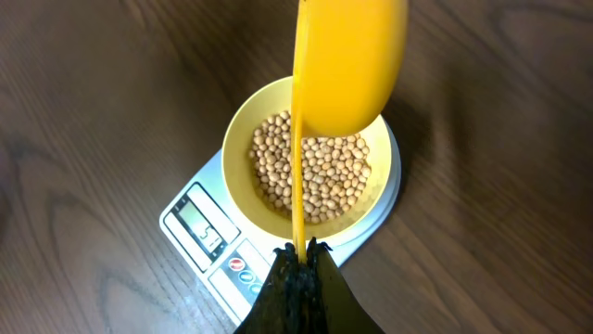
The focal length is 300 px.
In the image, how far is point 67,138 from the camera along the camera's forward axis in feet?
1.157

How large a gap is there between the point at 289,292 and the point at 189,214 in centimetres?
23.8

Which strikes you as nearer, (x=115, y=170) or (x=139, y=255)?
(x=139, y=255)

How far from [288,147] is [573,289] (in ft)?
0.821

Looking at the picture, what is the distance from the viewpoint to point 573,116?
0.256 metres

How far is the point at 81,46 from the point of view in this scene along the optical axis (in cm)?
37.4

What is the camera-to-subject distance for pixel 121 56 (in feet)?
1.178

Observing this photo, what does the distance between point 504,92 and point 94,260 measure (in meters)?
0.439

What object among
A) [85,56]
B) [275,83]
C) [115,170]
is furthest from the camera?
[85,56]

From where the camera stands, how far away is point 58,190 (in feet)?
1.123

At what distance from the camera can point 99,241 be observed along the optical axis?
0.321m

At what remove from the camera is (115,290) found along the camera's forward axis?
0.307 m

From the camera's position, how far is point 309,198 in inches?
9.27

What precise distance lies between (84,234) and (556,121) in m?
0.474

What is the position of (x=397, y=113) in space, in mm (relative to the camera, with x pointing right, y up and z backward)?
(99, 49, -285)

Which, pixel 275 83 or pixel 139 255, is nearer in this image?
pixel 275 83

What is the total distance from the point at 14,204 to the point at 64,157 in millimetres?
82

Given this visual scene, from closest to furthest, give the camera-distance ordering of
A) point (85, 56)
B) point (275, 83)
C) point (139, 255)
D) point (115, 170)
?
1. point (275, 83)
2. point (139, 255)
3. point (115, 170)
4. point (85, 56)

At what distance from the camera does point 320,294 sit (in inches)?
2.63

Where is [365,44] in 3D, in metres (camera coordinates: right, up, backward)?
(0.022, 0.036, -0.090)

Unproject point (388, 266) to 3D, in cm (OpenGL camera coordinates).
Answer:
(8.3, -8.9, -26.2)

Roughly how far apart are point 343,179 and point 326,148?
28 mm
